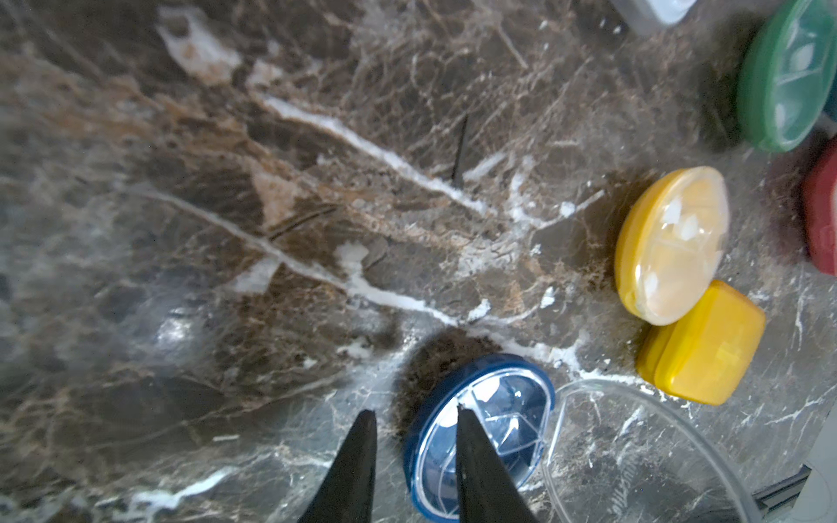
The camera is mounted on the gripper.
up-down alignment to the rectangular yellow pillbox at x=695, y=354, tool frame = 1.4 inches down
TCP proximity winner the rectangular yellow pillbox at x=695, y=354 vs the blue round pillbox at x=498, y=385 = The blue round pillbox
